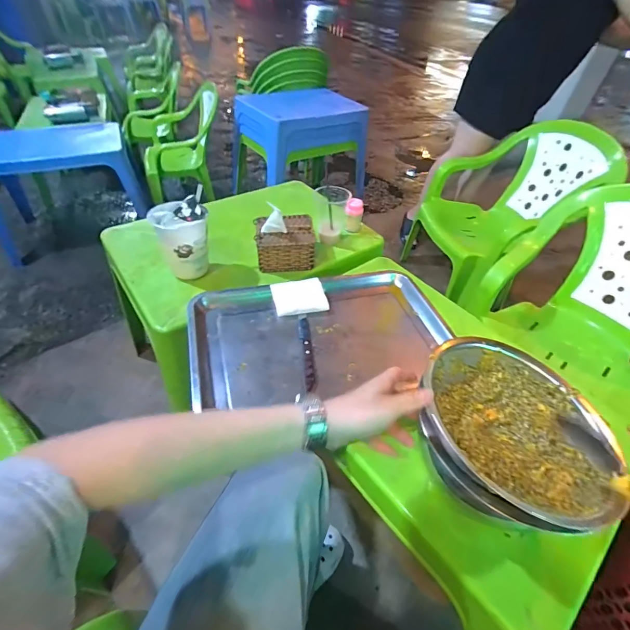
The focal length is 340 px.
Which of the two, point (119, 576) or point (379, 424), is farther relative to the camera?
point (119, 576)

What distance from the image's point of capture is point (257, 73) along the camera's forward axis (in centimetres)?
184.0

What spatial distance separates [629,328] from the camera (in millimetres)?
934

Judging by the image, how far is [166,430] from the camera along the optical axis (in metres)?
0.276

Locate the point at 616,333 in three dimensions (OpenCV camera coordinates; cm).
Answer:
(83.7, 5.1, 94.8)

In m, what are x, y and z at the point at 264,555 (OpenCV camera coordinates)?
(-0.060, 0.286, 0.405)

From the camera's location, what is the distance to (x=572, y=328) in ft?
3.233

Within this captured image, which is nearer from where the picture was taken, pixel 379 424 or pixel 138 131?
pixel 379 424

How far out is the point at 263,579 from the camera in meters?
0.396

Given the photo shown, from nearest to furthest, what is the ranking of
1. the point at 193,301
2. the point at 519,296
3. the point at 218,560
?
the point at 218,560 < the point at 193,301 < the point at 519,296

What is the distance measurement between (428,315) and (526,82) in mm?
1308

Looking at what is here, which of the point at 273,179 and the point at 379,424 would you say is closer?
the point at 379,424

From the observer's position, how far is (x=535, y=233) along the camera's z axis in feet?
3.246

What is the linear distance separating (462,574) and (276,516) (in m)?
0.246

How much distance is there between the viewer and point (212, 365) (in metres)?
0.579

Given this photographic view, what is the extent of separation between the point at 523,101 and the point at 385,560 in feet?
5.755

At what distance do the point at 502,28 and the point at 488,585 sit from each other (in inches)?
68.80

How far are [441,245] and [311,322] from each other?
849 mm

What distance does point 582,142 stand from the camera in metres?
1.180

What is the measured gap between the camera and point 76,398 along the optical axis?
0.962 metres

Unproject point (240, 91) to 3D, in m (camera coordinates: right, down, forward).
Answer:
(-0.409, -1.232, 1.883)

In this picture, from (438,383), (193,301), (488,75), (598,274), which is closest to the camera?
(438,383)

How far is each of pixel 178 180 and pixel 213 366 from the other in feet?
6.755
